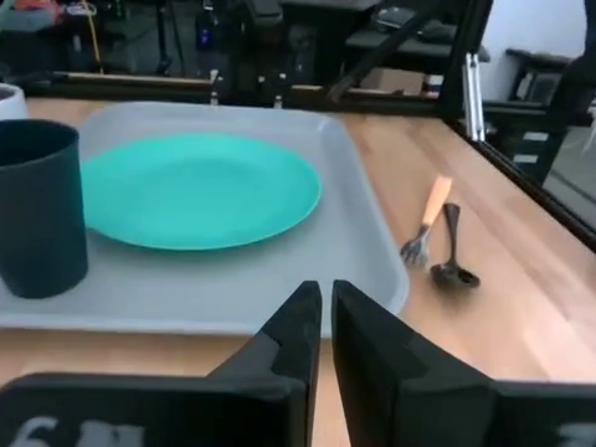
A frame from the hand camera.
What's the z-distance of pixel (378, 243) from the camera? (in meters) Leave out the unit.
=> 0.357
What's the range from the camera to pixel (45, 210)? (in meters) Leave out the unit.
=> 0.243
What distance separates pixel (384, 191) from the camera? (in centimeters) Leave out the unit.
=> 48.2
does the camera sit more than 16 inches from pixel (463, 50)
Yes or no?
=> yes
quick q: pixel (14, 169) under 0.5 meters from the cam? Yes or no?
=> yes
